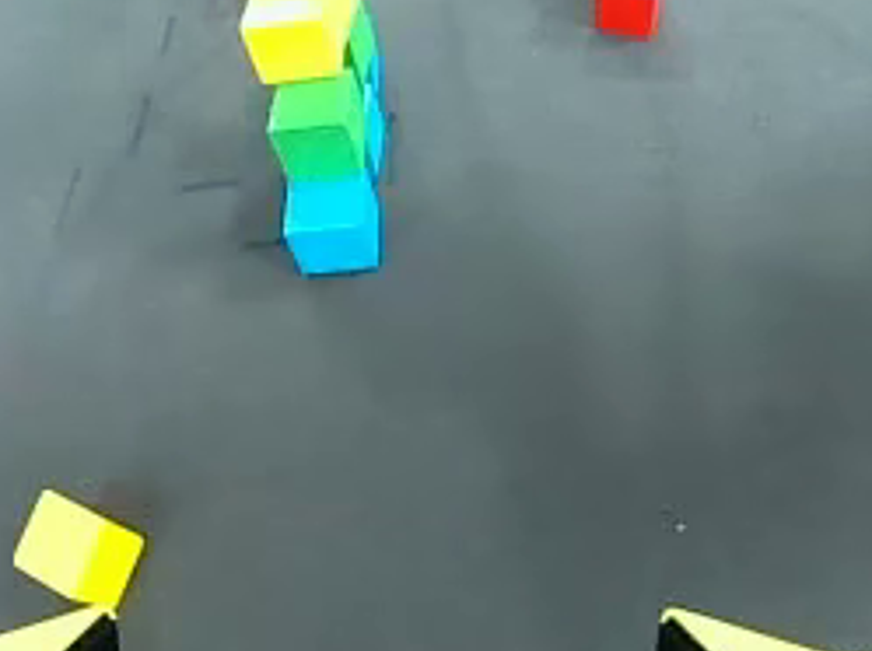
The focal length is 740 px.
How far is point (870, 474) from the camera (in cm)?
22.0
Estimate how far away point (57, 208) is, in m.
0.343
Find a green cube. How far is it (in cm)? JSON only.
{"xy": [316, 127], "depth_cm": 25.3}
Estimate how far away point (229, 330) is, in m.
0.292
